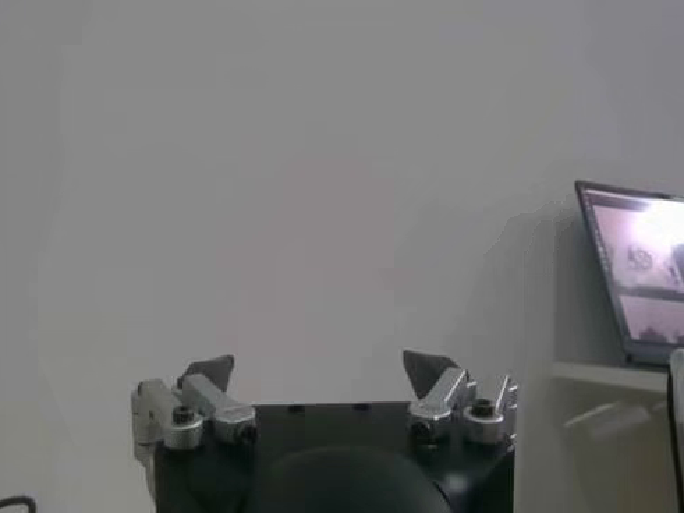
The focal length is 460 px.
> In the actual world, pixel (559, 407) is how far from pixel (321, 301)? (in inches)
Around 14.3 in, point to point.
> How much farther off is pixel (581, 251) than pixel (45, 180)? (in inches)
Estimated 8.7 in.
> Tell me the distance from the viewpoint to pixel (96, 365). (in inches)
It's 18.7 in away.
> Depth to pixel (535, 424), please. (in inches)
Around 24.8 in.
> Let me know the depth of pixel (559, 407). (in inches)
Roughly 25.2 in from the viewpoint.
